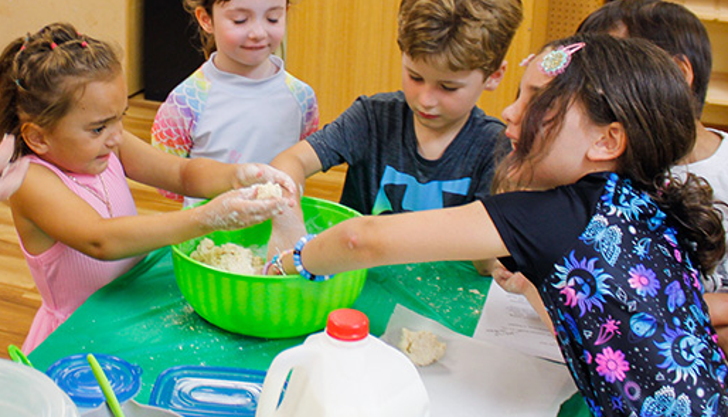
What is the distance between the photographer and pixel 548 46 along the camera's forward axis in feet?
3.69

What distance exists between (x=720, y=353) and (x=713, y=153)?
38 centimetres

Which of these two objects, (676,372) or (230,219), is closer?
(676,372)

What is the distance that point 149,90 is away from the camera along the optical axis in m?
4.26

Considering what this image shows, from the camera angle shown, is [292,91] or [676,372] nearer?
[676,372]

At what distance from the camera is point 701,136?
4.31 feet

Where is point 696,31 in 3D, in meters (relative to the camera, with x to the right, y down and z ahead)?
(0.50, -0.26, 1.31)

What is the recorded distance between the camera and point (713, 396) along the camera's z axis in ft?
3.18

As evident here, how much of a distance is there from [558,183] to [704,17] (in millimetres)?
2730

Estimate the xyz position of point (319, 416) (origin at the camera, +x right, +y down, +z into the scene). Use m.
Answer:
(-0.04, 0.17, 0.73)

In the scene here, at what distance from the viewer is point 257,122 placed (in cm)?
183

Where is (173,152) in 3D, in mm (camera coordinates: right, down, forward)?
(-395, -116, 1849)

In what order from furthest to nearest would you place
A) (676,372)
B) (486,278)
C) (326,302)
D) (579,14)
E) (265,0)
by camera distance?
(579,14) → (265,0) → (486,278) → (326,302) → (676,372)

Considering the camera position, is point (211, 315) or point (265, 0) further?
point (265, 0)

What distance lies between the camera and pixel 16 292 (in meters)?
2.51

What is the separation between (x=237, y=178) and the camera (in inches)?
56.1

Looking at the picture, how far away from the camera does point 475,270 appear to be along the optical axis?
1.40 metres

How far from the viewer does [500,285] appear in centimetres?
128

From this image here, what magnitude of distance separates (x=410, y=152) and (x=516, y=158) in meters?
0.53

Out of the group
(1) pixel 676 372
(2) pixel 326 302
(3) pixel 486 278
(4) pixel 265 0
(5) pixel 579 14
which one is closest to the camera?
(1) pixel 676 372

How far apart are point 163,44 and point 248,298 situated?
10.7 ft

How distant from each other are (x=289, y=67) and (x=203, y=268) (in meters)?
2.82

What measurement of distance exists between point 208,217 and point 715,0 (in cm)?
308
